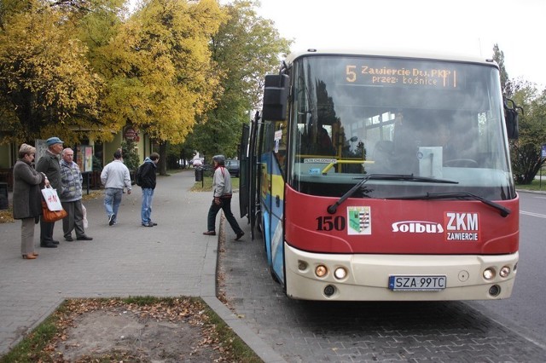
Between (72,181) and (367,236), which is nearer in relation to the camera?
(367,236)

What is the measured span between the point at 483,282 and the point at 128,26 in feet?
41.2

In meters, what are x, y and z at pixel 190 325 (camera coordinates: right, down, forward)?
(-0.84, 1.48, 4.94)

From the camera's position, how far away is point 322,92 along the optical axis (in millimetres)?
4891

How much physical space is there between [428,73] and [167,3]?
12.4 meters

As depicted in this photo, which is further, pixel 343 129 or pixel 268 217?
pixel 268 217

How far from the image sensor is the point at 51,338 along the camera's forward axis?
4441 mm

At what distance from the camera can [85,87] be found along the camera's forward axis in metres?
12.1

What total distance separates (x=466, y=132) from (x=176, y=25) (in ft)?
40.9

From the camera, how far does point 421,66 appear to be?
16.4 feet

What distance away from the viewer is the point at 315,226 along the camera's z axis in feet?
15.0

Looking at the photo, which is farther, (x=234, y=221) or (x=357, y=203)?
(x=234, y=221)

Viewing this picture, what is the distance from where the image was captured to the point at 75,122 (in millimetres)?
15492

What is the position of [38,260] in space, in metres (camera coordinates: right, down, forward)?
(-3.72, 1.26, 7.70)

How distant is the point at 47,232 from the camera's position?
8.83 m

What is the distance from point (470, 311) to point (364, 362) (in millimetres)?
2163

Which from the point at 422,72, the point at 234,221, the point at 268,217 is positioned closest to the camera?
the point at 422,72

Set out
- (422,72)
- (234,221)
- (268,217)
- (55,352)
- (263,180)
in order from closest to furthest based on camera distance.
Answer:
(55,352)
(422,72)
(268,217)
(263,180)
(234,221)

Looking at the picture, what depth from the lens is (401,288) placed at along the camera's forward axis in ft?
14.9

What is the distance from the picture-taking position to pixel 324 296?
180 inches

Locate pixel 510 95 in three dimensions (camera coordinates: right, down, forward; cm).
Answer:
(1874, -683, 3819)

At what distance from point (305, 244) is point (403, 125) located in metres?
1.58

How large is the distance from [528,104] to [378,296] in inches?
1421
